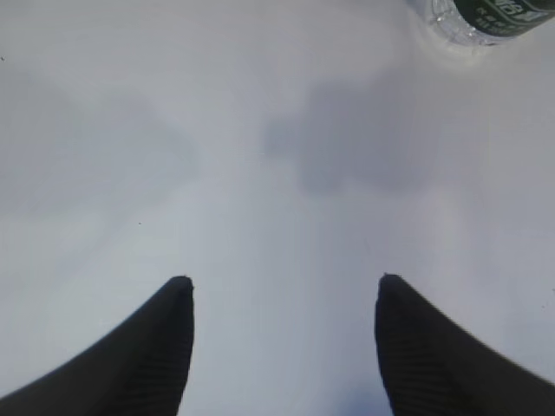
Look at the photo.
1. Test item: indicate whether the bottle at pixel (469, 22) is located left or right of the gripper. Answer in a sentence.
Relative to the end effector, the bottle at pixel (469, 22) falls on the right.
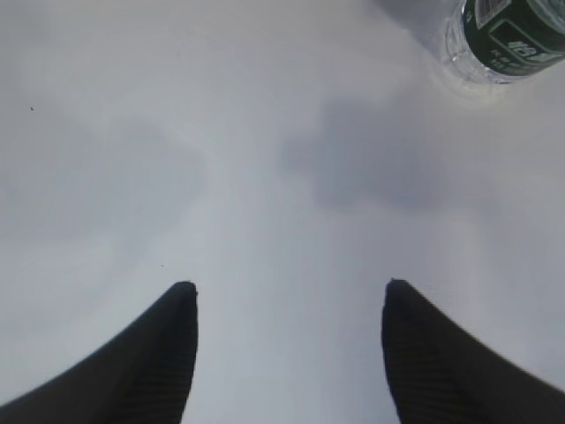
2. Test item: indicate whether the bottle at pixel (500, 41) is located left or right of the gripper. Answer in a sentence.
Relative to the end effector, the bottle at pixel (500, 41) falls on the right.
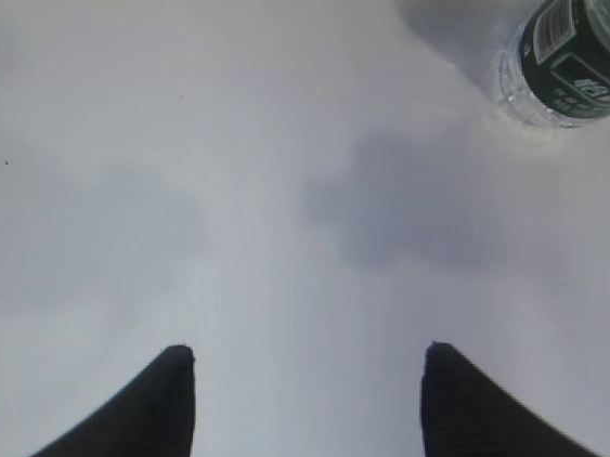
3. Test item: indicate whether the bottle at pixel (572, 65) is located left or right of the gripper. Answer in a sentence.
Relative to the end effector, the bottle at pixel (572, 65) falls on the right.
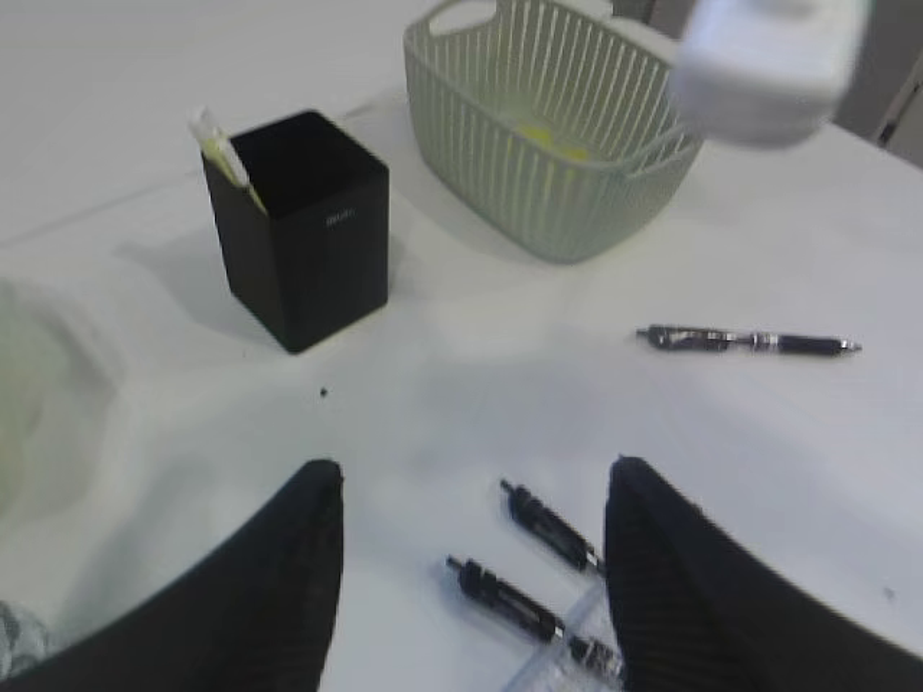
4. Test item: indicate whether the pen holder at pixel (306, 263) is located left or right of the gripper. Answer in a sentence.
Relative to the end effector, the pen holder at pixel (306, 263) falls on the left.
